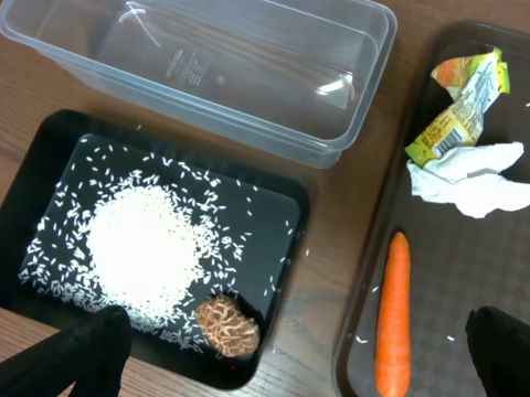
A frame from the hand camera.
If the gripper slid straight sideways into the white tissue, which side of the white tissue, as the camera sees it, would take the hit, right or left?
left
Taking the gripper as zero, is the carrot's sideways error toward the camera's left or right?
right
